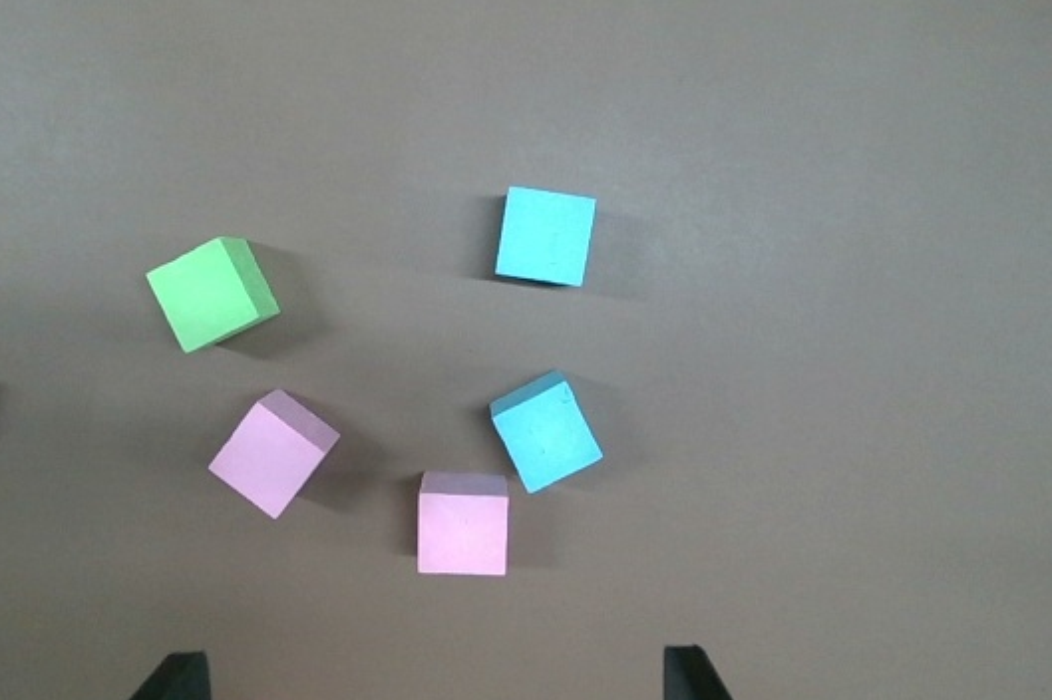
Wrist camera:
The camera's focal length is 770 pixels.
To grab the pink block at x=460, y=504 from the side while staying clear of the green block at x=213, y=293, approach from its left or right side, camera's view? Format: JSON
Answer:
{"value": "right"}
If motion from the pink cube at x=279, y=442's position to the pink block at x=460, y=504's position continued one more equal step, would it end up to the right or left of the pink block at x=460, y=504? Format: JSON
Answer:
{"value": "right"}
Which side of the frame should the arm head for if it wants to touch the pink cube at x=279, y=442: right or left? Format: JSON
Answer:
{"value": "left"}
